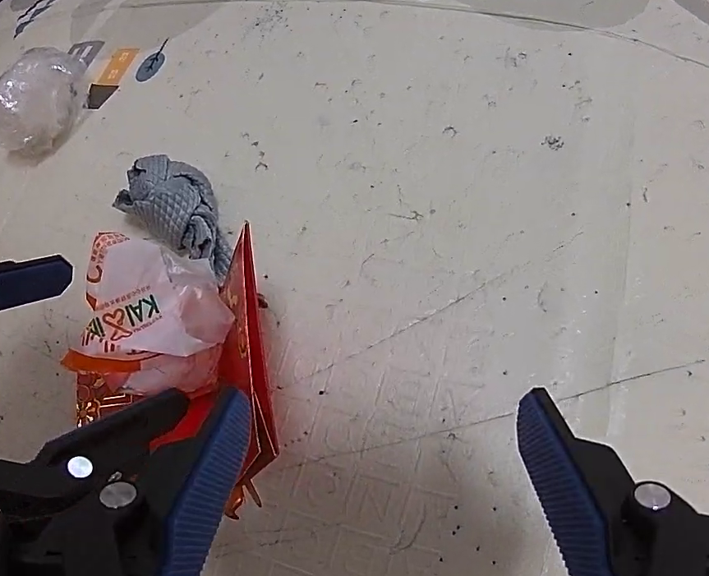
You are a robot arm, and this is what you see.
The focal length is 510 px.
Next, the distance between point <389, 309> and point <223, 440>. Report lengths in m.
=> It comes to 0.142 m.
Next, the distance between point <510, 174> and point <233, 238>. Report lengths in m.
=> It comes to 0.148 m.
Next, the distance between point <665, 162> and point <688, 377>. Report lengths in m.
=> It comes to 0.124 m.
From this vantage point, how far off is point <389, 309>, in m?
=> It's about 0.232 m away.
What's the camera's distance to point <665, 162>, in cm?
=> I'd say 24.1 cm.
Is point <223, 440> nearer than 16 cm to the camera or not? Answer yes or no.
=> yes
